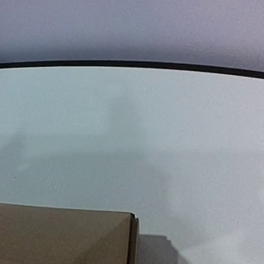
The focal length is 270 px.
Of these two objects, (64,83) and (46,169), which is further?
(64,83)

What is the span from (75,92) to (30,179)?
160 mm

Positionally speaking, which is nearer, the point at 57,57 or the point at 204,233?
the point at 204,233

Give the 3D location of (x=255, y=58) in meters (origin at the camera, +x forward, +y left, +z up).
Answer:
(0.423, -0.212, 0.123)

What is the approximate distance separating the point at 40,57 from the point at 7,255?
0.49 m

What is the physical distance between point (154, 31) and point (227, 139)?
0.682 ft

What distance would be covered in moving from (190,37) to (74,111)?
220 mm

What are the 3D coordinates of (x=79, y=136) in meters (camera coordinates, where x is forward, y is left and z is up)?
(0.368, 0.072, -0.006)

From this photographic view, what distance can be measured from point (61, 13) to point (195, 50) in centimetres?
23.2

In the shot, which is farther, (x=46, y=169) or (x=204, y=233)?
(x=46, y=169)

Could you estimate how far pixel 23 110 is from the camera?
41.2 centimetres

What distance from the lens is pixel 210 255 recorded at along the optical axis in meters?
0.26

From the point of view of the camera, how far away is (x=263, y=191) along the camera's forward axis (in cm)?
29.5

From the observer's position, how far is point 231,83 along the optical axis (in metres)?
0.40

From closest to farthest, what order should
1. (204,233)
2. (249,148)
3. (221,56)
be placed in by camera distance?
(204,233) → (249,148) → (221,56)

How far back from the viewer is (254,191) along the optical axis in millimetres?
297

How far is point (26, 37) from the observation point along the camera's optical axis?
0.47m

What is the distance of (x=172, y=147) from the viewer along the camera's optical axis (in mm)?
344

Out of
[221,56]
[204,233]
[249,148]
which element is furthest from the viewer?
[221,56]

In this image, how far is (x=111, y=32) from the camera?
440 millimetres

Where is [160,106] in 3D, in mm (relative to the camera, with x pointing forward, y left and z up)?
(386, -41, 36)

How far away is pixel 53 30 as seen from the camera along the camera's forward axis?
45.3 cm

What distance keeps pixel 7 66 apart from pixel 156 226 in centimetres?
44.5
